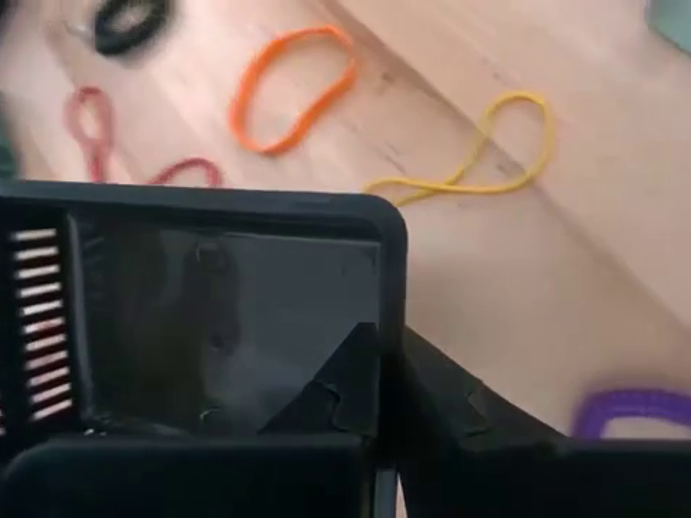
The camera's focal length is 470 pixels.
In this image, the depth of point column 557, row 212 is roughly 16 cm.
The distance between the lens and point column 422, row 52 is 19 cm.
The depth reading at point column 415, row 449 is 8 cm.
